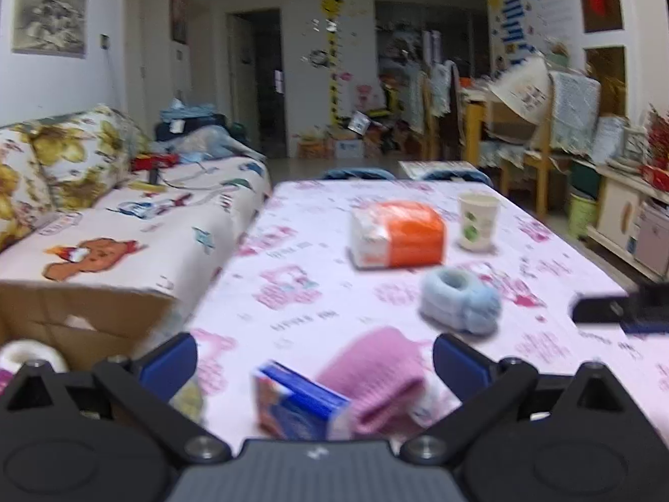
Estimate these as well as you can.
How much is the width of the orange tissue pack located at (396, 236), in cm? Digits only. 12.5
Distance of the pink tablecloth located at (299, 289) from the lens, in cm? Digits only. 43.9
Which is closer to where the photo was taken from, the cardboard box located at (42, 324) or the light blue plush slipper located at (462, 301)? cardboard box
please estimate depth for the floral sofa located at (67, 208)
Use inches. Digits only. 42.1
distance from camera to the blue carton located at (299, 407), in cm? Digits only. 21.1
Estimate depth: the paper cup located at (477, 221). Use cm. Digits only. 49.7
